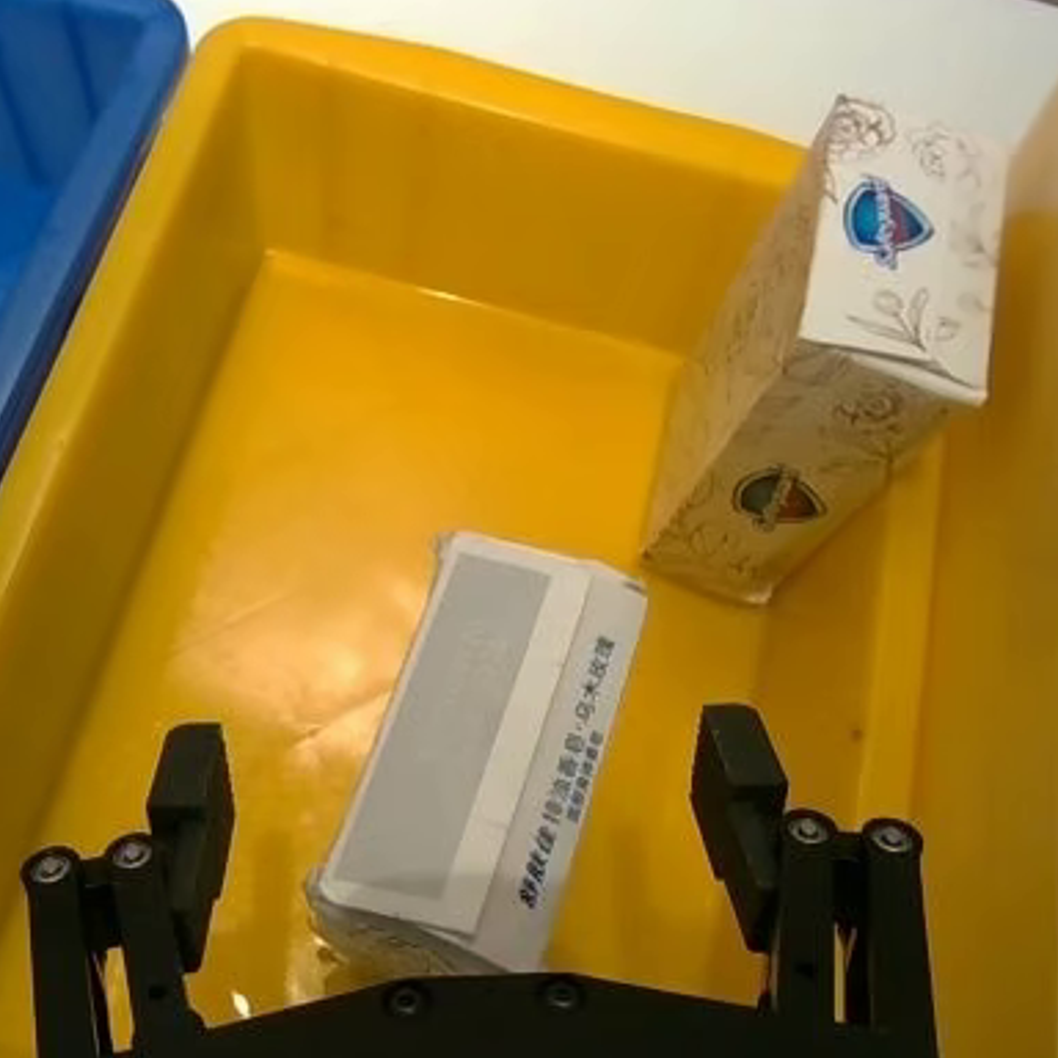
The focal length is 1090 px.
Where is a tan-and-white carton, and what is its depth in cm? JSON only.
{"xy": [847, 340], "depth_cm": 18.3}
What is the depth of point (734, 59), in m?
0.346
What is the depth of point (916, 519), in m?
0.213
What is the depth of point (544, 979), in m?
0.125
